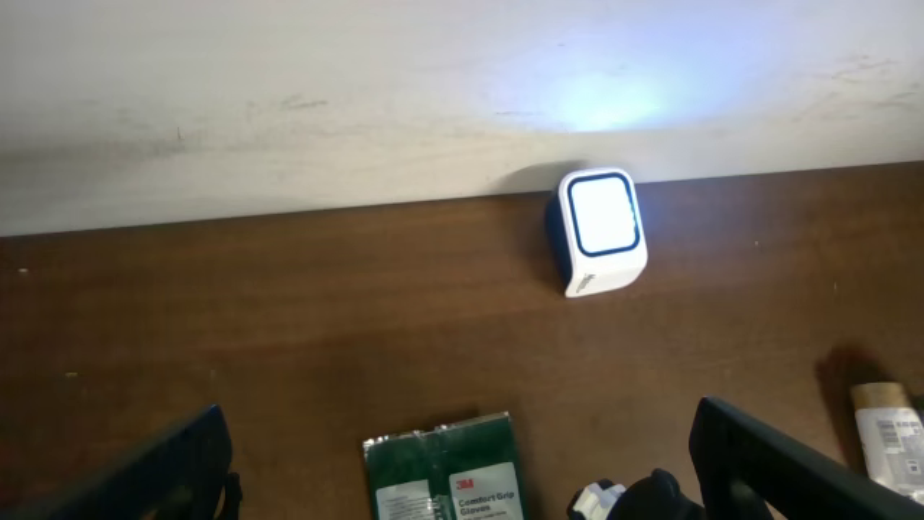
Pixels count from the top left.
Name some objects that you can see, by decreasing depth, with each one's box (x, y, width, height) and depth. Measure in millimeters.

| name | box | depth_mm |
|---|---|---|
| black and white object | [546, 168, 102, 130] | 497 |
| green glove package | [362, 413, 165, 107] | 439 |

